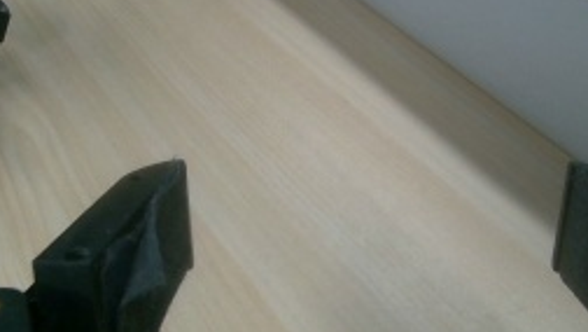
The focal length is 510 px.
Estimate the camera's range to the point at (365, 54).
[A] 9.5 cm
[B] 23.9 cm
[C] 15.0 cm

[B]

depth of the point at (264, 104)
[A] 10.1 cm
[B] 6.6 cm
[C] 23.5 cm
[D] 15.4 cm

[C]

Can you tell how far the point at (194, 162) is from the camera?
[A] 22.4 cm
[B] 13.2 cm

[A]

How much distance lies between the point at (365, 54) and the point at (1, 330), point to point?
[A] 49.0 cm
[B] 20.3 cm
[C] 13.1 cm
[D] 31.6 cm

[B]

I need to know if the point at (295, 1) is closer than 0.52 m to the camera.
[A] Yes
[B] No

[A]

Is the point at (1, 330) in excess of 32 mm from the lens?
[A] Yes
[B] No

[A]

